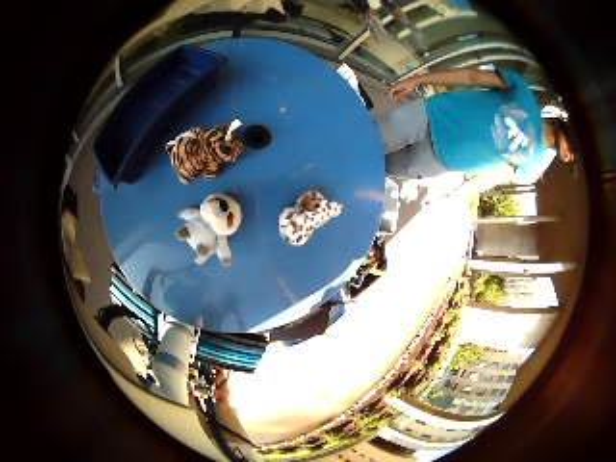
Which way should I push the spotted white-and-brown toy to get it farther from the striped tiger: left or right, from the camera's view?
Answer:
right
Which side of the spotted white-and-brown toy, left or right as the camera sees it, would you poke so that it slides closer to the striped tiger?
Answer:
right
